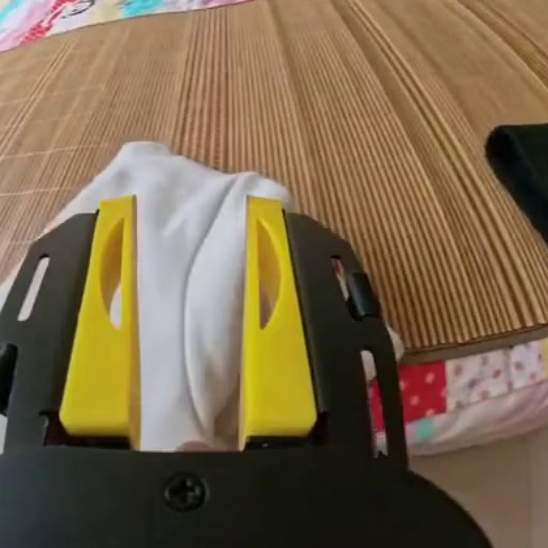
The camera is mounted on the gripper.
estimated 3D distance, the spot at pixel (x=472, y=249) to the spot at pixel (x=486, y=157): 16 cm
the spot at pixel (x=472, y=249) camera distance: 37 cm
sensor-to-spot at pixel (x=412, y=101) distance: 50 cm
the spot at pixel (x=395, y=108) depth value: 49 cm
